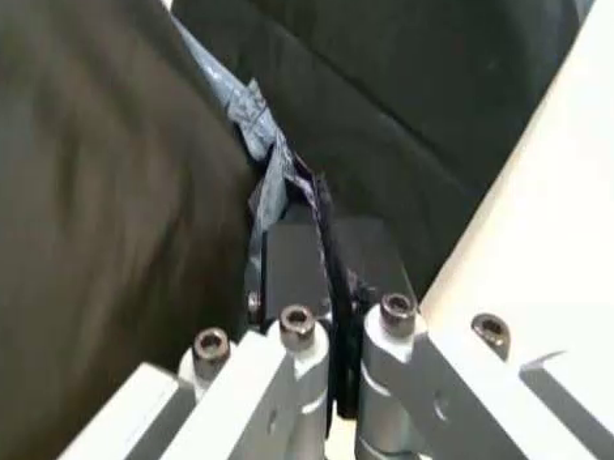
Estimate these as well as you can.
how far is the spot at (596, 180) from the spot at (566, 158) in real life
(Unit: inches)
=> 0.8
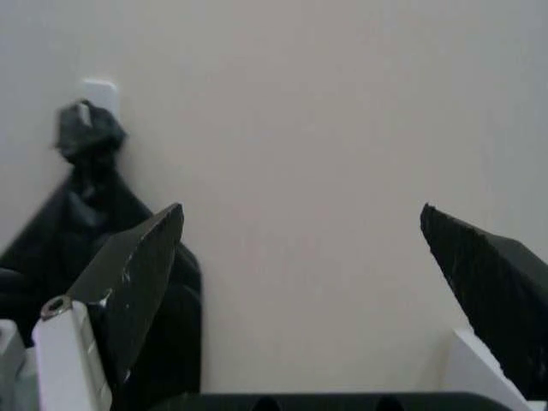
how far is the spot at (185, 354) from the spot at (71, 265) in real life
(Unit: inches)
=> 7.4
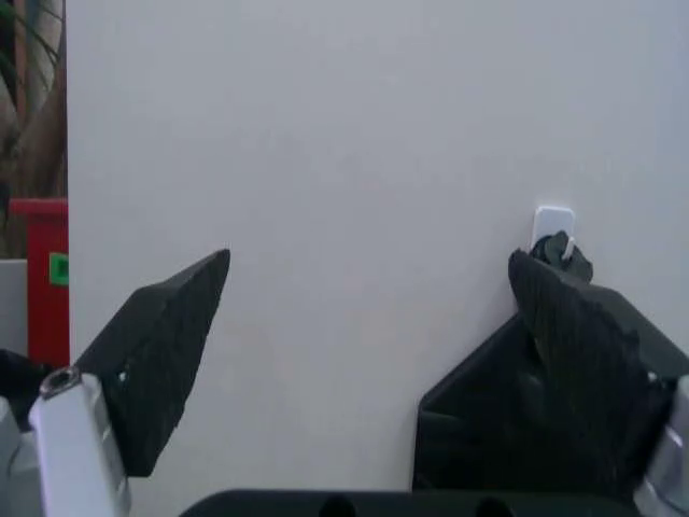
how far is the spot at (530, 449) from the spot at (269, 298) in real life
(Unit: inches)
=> 14.2
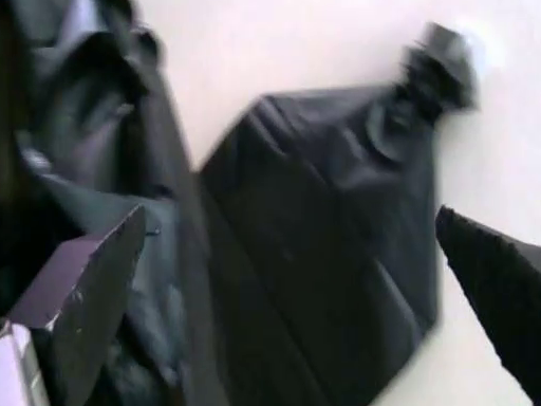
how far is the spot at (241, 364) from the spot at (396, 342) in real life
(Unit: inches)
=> 7.0
